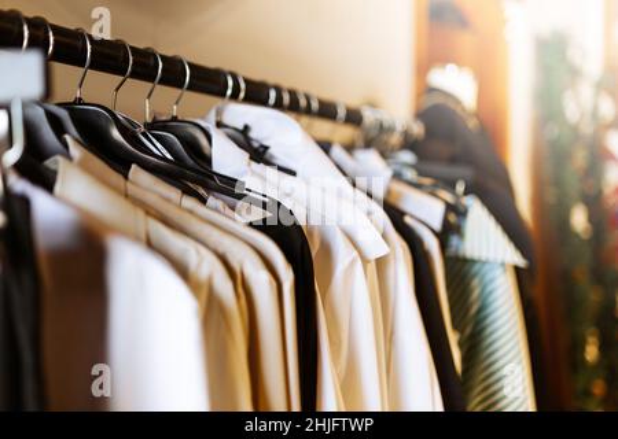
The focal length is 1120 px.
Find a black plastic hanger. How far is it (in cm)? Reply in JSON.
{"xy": [139, 148], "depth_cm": 135.8}
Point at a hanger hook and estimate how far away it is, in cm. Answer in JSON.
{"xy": [154, 84], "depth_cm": 143.9}
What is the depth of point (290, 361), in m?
1.255
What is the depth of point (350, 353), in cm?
141.8
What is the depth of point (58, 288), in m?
1.131
